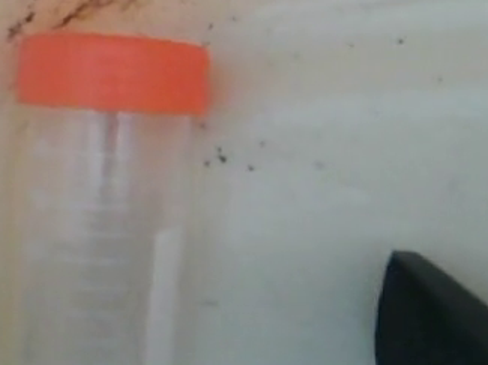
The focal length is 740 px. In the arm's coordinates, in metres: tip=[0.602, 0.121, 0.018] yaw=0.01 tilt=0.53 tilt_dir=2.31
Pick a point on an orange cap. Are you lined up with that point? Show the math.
Orange cap: at (107, 72)
Spot straight below the gripper: (220, 289)
Error right in the picture ≈ -0.012 m
Error up in the picture ≈ 0.038 m
Picture right, in the arm's axes = (cos(yaw), sin(yaw)) = (cos(0.01), sin(0.01)) = (1.000, 0.010)
Picture up, in the arm's axes = (-sin(yaw), cos(yaw)) = (-0.010, 1.000)
Move = error right × picture right + error up × picture up = -0.012 × (1.000, 0.010) + 0.038 × (-0.010, 1.000) = (-0.012, 0.038) m
Goal = tip + move = (0.602, 0.121) + (-0.012, 0.038) = (0.590, 0.159) m
Distance to move = √((-0.012)² + 0.038²) = 0.040 m
Lined up (within 0.02 m)? 0.040 ≥ 0.02, so no
